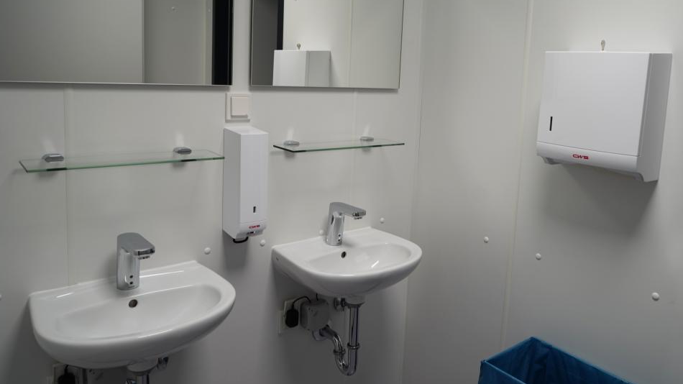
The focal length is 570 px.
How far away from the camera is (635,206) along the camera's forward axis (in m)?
1.56

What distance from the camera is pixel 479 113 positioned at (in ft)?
6.47

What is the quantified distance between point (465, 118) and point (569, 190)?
1.55 ft

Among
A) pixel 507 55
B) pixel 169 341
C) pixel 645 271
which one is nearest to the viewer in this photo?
pixel 169 341

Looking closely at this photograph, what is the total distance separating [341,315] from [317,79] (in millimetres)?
870

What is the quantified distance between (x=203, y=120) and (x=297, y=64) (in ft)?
1.21

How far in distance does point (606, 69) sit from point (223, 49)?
1.04 meters

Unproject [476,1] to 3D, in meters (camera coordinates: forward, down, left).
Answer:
(1.95, -0.65, -0.46)

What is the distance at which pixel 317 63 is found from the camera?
6.16ft

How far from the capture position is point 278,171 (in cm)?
185

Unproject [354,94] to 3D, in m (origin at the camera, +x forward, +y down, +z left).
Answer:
(2.01, -0.34, -0.05)

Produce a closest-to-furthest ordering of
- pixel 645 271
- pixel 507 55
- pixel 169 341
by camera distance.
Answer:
pixel 169 341
pixel 645 271
pixel 507 55

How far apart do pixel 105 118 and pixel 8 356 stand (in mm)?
642

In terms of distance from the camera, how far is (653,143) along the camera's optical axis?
145cm

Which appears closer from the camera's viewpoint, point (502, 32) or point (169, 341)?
point (169, 341)

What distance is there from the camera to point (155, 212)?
1.61 meters

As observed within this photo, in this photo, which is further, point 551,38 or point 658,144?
point 551,38

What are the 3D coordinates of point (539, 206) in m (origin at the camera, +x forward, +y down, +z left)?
(1.82, 0.04, -0.63)

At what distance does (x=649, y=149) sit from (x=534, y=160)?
403 millimetres

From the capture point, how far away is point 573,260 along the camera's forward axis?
173cm

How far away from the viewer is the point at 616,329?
163 cm

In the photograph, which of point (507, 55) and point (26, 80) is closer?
point (26, 80)

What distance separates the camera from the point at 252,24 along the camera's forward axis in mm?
1706
